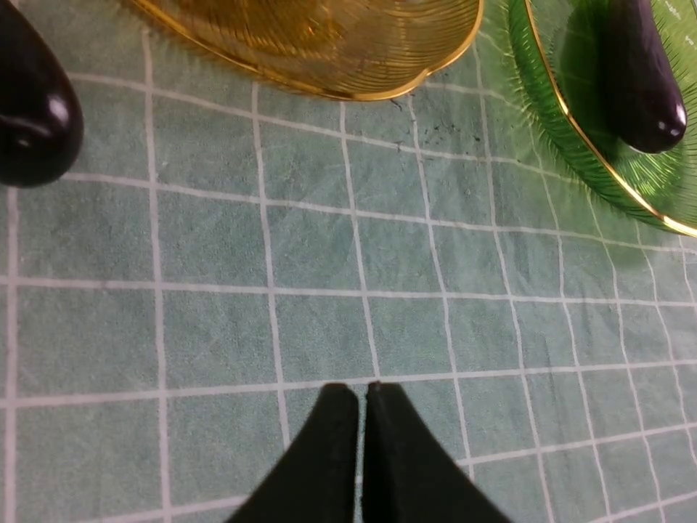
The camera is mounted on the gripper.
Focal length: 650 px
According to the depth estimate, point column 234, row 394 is 242 millimeters from the camera.
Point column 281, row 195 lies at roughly 280 millimeters from the camera.
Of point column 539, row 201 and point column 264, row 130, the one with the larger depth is point column 539, row 201.
